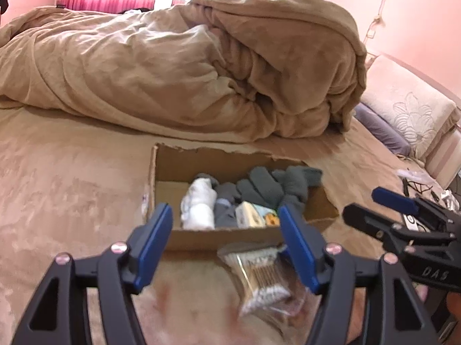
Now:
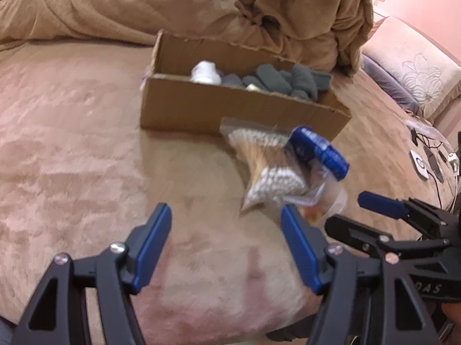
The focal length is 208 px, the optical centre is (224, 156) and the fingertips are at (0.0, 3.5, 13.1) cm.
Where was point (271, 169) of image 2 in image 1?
[260, 290]
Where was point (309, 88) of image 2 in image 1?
[300, 193]
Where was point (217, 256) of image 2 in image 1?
out of view
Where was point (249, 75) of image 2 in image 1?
[243, 179]
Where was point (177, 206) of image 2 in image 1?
[185, 318]
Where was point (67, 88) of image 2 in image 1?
[69, 190]
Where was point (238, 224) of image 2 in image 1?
[235, 327]
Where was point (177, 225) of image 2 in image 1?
[187, 332]
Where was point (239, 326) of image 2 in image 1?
out of view
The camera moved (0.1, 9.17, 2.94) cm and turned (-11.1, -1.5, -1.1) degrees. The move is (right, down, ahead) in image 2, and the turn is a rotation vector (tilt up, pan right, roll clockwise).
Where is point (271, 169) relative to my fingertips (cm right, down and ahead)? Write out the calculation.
Same point in image 1: (260, 290)
Lens distortion: too large to triangulate
Depth ≈ 17.5 cm
Right of the camera = (x - centre x) · depth / focal length = (271 - 224) · 17.5 / 208 = 4.0 cm
Down from the camera = (y - centre y) · depth / focal length = (169 - 156) · 17.5 / 208 = 1.1 cm
From the fingertips = (right, down, depth) - fingertips = (4.0, 1.1, 17.5) - (0.0, 3.5, 13.1) = (4.0, -2.4, 4.4) cm
Between the fingers? no
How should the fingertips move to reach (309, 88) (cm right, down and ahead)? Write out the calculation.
Same point in image 1: (300, 193)
Lens distortion: too large to triangulate
Depth ≈ 25.6 cm
Right of the camera ≈ 11.6 cm
Down from the camera ≈ -9.3 cm
From the fingertips = (right, down, depth) - fingertips = (11.6, -9.3, 25.6) - (0.0, 3.5, 13.1) = (11.6, -12.8, 12.5) cm
Between the fingers? no
